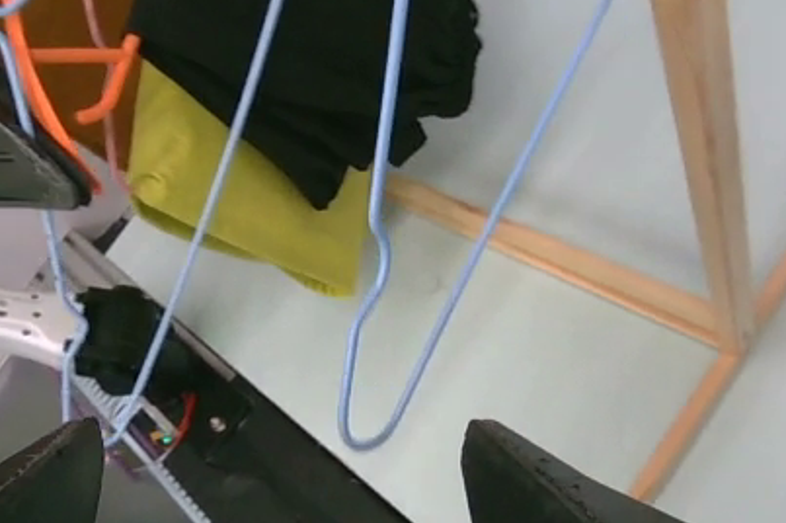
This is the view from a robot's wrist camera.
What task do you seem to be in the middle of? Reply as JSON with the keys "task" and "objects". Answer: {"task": "handling clothes hangers, perhaps to hang up clothing", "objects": ["hangers", "folded fabric", "wooden frame"]}
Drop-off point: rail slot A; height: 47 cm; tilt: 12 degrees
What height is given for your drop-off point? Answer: 47 cm
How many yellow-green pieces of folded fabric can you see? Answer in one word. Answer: One
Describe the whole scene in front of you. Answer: Light blue wire hangers hang in the foreground, with an orange hanger at the upper left. Behind them, dark and yellow-green folded fabric rests on a pale surface beside a wooden frame. Part of a robot arm with some wiring shows at the lower left, and dark gripper fingers poke in at the bottom.
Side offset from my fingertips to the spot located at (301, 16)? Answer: right 0.8cm
